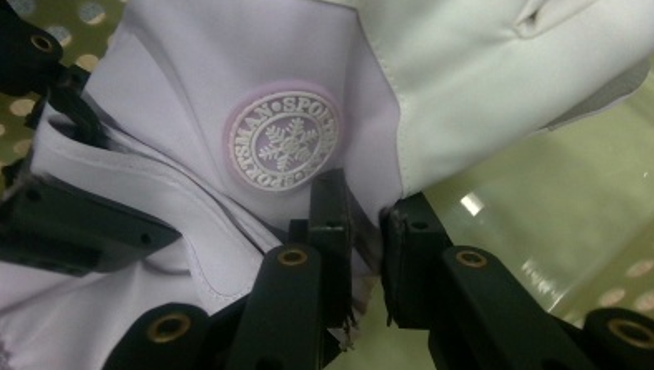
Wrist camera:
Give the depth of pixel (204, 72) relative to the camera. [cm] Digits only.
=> 7.1
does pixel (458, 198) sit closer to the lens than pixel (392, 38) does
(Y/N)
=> N
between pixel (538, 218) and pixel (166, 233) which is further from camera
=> pixel (538, 218)
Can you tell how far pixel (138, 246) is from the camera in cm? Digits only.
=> 8.4
